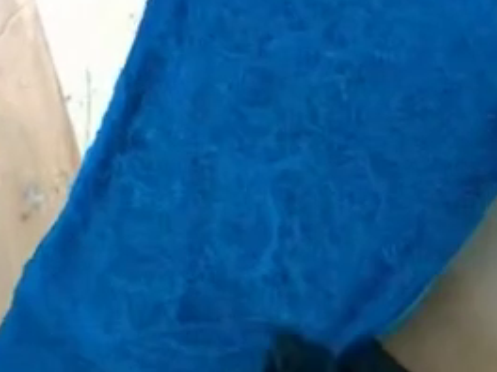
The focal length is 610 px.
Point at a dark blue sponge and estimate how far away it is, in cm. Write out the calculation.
Position in the image: (296, 177)
Opposite edges: (111, 97), (436, 276)
Apparent size = √((436 − 111)² + (276 − 97)²) = 371 px
Real size ≈ 6.1 cm
Distance = focal length × real size / apparent size = 610 × 6.1 / 371 = 10.0 cm
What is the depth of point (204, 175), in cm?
9.9
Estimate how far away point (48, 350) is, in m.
0.109
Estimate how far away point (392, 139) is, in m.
0.089
